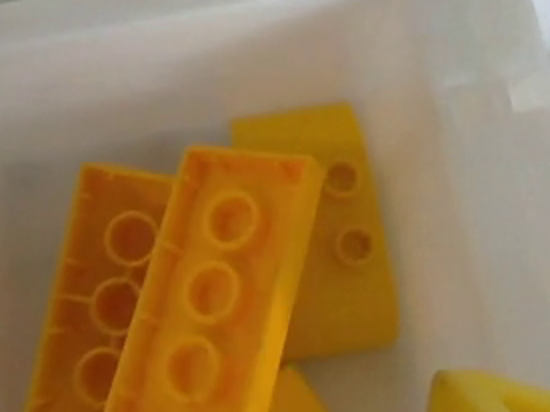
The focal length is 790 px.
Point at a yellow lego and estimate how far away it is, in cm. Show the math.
Location: (199, 367)
Endpoints: (144, 284), (289, 319)
Size in pixels = sqrt((289 - 144)^2 + (319 - 284)^2) = 149 px
True size: about 3.1 cm
Distance from the camera = focal length * true size / size in pixels = 790 * 3.1 / 149 = 16.4 cm
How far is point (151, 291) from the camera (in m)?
0.166
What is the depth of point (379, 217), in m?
0.183
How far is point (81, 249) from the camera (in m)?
0.186
